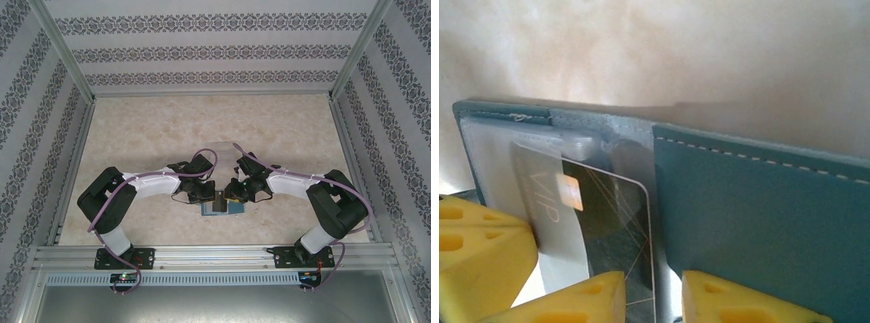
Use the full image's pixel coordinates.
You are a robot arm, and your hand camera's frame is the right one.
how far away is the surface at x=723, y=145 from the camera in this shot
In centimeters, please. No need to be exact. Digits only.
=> 7
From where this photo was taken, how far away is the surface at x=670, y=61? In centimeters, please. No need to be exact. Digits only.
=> 8
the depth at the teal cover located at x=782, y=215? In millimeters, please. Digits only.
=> 65
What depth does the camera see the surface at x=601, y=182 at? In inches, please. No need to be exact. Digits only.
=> 4
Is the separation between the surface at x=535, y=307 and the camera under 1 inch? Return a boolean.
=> false
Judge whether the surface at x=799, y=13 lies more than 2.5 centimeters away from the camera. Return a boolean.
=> true
